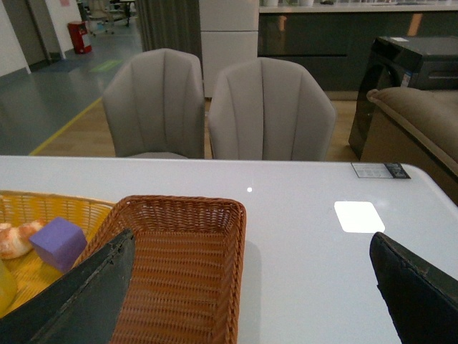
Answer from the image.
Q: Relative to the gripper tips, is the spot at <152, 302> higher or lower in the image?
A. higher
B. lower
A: B. lower
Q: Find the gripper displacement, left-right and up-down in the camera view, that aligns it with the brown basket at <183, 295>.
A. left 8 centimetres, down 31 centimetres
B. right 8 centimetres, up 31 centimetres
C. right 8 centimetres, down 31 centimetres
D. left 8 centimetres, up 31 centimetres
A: A. left 8 centimetres, down 31 centimetres
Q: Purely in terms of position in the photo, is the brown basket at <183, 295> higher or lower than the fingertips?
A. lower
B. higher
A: A. lower
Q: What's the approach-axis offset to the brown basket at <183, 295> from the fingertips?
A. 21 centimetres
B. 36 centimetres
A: A. 21 centimetres
